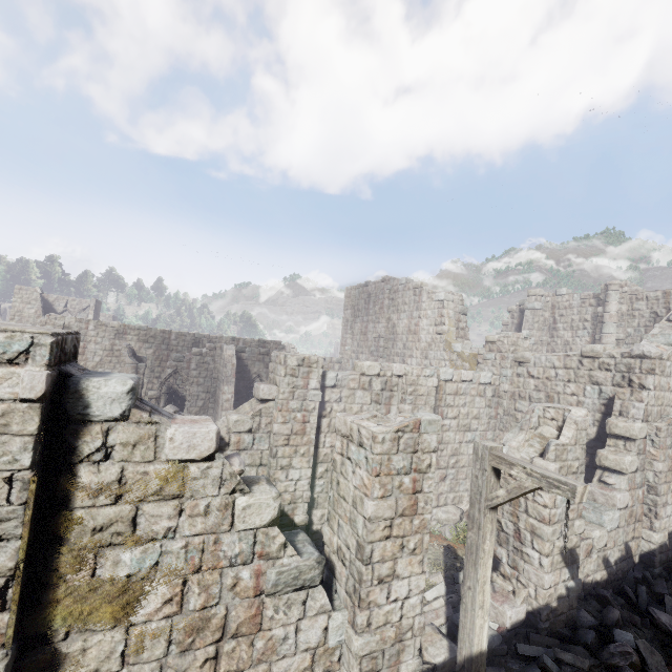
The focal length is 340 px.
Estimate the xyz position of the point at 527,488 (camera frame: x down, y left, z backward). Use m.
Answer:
(1.99, -2.49, -4.37)

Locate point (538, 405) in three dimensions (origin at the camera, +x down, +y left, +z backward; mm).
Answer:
(1802, -5217, -8672)

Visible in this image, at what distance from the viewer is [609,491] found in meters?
9.32

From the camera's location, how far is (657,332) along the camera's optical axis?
459 inches

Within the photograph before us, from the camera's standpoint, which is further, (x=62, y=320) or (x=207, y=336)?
(x=207, y=336)

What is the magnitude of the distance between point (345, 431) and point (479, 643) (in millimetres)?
3505

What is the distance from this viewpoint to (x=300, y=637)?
16.2 feet

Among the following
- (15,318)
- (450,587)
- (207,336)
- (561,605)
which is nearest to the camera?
(561,605)

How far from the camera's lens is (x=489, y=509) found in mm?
4941

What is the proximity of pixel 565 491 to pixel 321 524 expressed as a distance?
8.46m

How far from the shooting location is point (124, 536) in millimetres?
3885

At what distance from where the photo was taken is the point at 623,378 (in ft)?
35.9

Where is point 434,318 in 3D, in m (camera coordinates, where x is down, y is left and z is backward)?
(-0.98, -5.58, -19.09)

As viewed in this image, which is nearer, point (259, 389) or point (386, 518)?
point (386, 518)

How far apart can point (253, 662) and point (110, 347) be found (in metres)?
23.7

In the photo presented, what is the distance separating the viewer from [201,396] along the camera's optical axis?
877 inches

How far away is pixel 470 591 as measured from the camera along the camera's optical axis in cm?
492

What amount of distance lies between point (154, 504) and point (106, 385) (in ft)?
5.09

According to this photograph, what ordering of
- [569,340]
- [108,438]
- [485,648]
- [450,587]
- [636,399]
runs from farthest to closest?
1. [569,340]
2. [636,399]
3. [450,587]
4. [485,648]
5. [108,438]

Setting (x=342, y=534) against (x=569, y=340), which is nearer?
(x=342, y=534)

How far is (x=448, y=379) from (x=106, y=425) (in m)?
11.6

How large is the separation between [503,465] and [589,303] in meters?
21.0

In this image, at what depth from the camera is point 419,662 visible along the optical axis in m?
5.53
